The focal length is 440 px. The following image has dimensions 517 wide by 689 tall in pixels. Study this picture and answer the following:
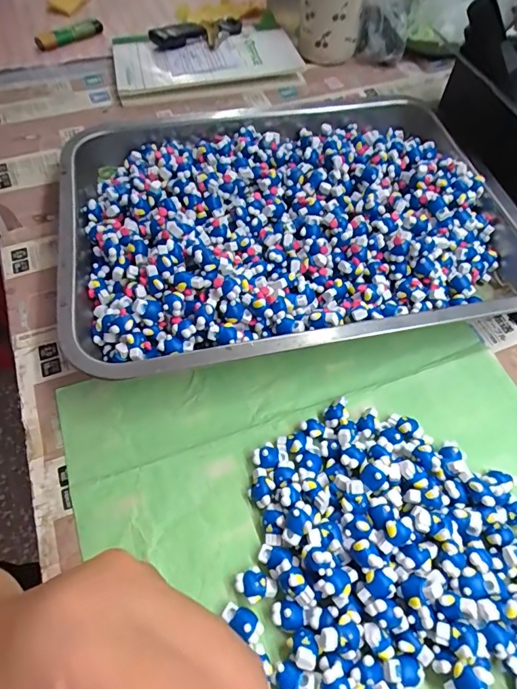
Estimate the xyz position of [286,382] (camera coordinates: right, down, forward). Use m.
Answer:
(0.019, 0.026, 0.302)

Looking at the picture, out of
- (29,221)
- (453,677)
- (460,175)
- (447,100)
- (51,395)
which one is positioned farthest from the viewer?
(447,100)

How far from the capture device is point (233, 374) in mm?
307

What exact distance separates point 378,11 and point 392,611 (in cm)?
52.8

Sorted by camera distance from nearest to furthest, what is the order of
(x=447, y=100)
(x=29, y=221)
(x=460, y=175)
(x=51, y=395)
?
(x=51, y=395), (x=460, y=175), (x=29, y=221), (x=447, y=100)

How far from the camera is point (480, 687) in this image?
0.654ft

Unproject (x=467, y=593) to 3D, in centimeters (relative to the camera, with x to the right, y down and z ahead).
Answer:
(10.5, 12.4, 21.9)

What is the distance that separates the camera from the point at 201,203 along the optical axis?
340 millimetres

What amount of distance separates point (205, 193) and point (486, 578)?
30.8 cm

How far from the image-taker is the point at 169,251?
0.29 m

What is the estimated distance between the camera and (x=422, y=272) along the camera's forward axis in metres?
0.32

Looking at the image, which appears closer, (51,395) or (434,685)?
(434,685)

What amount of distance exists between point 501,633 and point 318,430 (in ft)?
0.44

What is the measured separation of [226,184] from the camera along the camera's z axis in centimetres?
34.3

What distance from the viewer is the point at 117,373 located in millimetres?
258

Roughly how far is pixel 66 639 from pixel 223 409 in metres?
0.19

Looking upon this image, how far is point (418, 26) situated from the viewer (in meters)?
0.48

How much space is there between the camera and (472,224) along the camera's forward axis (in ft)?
1.12

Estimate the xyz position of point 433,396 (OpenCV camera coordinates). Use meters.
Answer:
(0.120, 0.036, 0.299)

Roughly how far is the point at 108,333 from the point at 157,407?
2.28 inches

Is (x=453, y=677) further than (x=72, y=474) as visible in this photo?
No

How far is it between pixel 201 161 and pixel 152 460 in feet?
0.79
